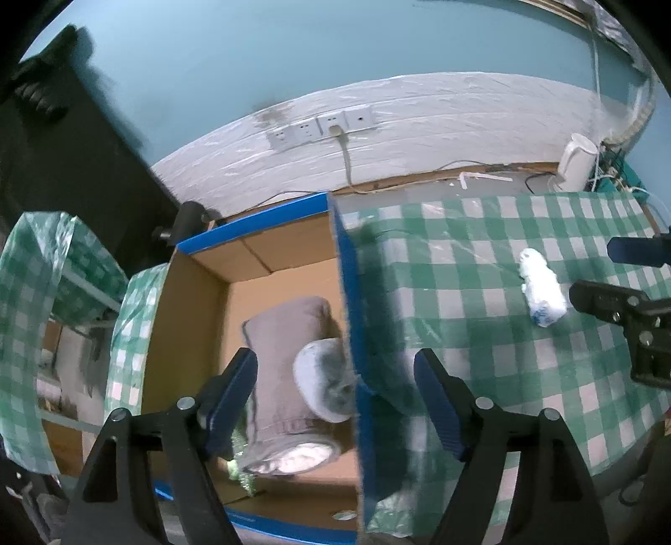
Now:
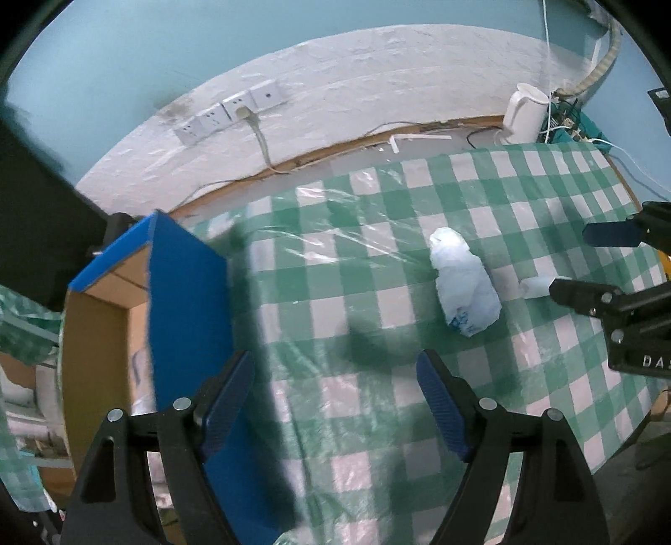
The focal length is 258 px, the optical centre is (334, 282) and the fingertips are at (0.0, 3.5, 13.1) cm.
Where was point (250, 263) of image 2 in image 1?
[384, 255]
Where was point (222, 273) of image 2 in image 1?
[355, 261]
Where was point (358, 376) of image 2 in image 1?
[470, 350]
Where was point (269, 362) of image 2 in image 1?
[405, 334]
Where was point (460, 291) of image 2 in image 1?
[542, 292]
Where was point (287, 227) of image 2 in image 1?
[416, 232]
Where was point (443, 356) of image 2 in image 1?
[526, 344]
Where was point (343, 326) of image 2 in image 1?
[460, 311]
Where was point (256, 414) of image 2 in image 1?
[380, 382]
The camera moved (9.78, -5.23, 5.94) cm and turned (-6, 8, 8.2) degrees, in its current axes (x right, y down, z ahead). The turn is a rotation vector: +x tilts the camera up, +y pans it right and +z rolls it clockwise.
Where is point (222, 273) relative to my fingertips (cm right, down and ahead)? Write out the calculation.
Match in image 1: (355, 261)
Lens distortion: too large to triangulate
Depth ≈ 26.3 cm
Right of the camera ≈ -12.3 cm
Down from the camera ≈ -0.9 cm
From the fingertips = (right, down, depth) - fingertips = (-12.3, -0.9, 26.3) - (0.0, 3.5, 13.1) = (-12.3, -4.4, 13.2) cm
Between the fingers? no
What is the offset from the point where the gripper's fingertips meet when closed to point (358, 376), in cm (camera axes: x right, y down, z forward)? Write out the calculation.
Match in image 1: (470, 350)
Lens distortion: too large to triangulate
Depth ≈ 20.8 cm
Right of the camera ≈ 2.1 cm
Down from the camera ≈ 8.0 cm
From the fingertips = (right, down, depth) - fingertips = (2.1, 8.0, 20.8) - (0.0, 3.5, 13.1) = (2.1, 4.5, 7.7) cm
Between the fingers? no
